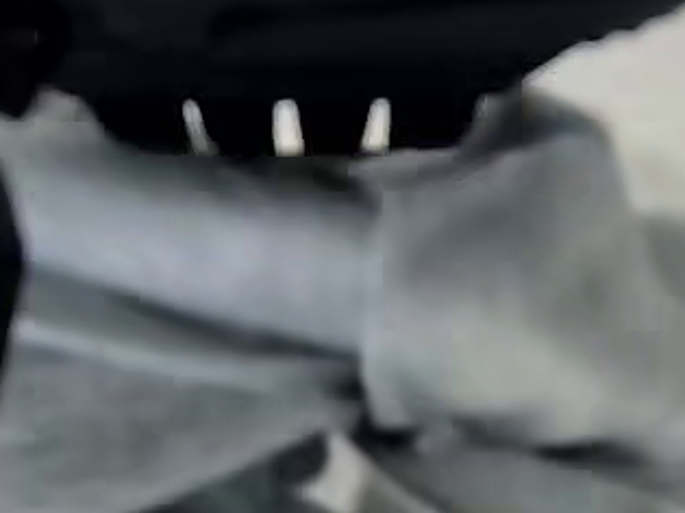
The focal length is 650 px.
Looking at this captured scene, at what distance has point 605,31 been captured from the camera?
7.9 centimetres

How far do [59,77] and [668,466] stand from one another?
0.372ft

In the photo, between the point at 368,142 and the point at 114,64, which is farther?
the point at 368,142

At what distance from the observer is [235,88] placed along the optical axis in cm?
7.8

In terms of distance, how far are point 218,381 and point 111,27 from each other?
2.01 inches

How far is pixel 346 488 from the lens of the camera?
0.354 ft

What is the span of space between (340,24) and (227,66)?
0.046ft

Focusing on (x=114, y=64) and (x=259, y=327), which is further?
(x=259, y=327)

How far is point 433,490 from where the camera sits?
4.26 inches

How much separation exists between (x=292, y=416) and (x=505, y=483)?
0.039 metres

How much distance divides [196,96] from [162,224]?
1.7 cm

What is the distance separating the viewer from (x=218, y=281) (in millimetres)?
86

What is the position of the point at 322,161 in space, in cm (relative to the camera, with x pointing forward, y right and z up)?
(9.2, -0.3, 1.3)

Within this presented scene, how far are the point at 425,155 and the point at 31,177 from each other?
52mm

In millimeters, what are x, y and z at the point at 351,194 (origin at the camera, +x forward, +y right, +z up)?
(87, 1, 8)

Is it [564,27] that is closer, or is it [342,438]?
[564,27]

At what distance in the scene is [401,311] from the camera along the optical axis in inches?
3.46

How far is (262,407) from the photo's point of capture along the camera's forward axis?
0.096 metres

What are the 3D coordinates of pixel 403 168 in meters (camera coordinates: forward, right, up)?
(0.091, 0.008, 0.012)

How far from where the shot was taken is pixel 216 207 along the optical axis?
0.275ft

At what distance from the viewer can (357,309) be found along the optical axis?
0.088m
